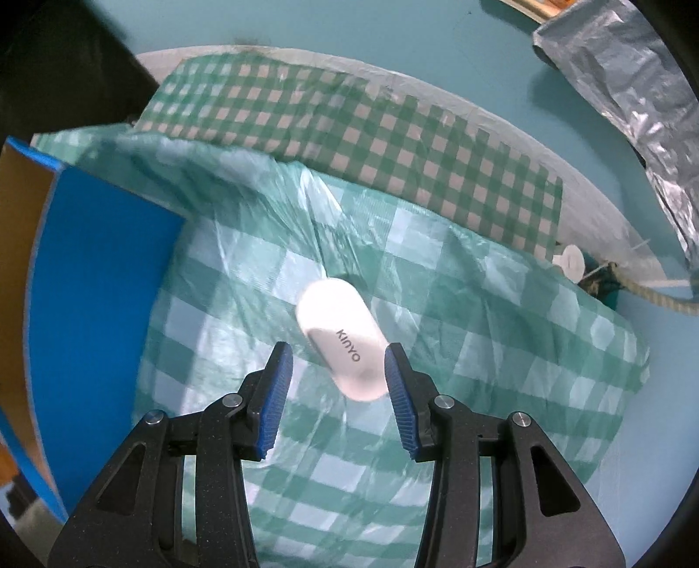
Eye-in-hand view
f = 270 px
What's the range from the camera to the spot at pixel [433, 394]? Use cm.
That's 8.1 cm.
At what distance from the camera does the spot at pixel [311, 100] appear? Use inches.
I'd say 19.5 in.
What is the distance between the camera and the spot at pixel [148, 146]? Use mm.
It's about 166 mm away.
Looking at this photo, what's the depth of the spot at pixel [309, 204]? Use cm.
Somewhere near 16.5 cm.
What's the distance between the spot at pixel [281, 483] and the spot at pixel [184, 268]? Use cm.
I get 17.6 cm.
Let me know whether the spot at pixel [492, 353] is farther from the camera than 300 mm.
no
